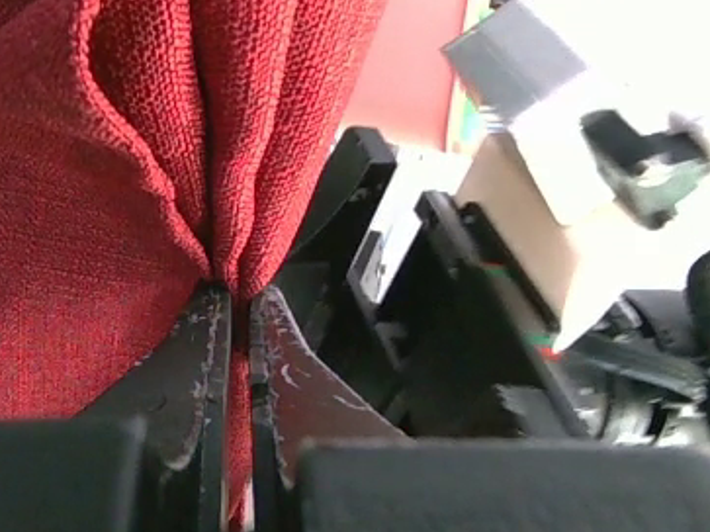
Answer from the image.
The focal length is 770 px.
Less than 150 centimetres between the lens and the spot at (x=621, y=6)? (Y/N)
Y
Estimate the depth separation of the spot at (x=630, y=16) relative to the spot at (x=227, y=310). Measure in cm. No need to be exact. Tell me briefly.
Just about 56 centimetres.
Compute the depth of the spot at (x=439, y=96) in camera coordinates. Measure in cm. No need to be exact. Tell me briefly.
38 centimetres, roughly.
